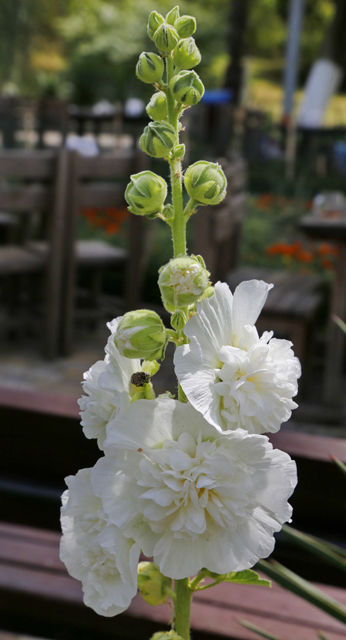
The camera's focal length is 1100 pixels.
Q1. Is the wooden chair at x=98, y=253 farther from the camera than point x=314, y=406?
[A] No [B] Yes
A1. [B] Yes

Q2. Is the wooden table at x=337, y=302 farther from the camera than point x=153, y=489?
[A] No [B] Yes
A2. [B] Yes

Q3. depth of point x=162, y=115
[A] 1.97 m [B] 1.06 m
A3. [A] 1.97 m

